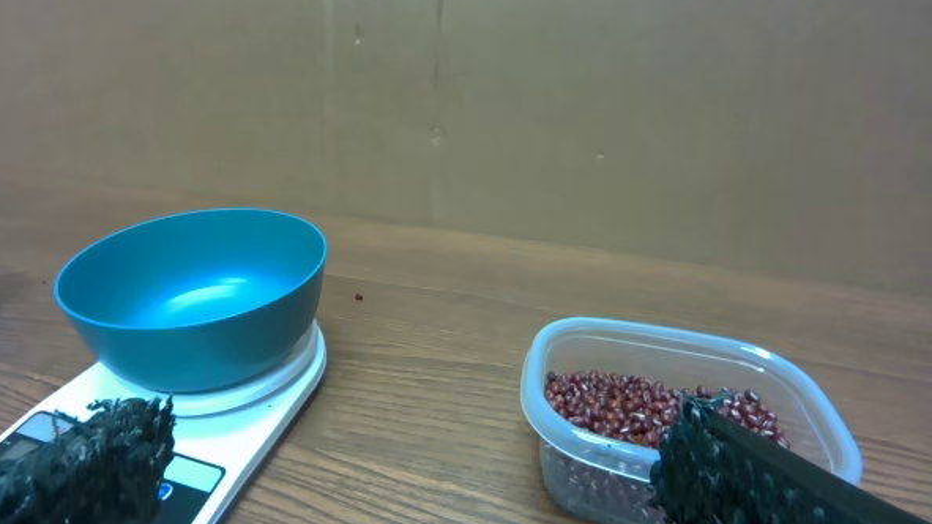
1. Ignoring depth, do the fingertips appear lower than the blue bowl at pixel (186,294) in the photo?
yes
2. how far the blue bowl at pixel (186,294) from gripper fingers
35.5 centimetres
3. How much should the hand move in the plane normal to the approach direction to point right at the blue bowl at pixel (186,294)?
left by 18.6 centimetres, down by 13.3 centimetres
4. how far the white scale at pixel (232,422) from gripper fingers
25.8 centimetres
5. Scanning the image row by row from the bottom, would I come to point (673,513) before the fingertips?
yes
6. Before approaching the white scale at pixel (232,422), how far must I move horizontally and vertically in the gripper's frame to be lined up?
left by 11.8 centimetres, down by 16.0 centimetres
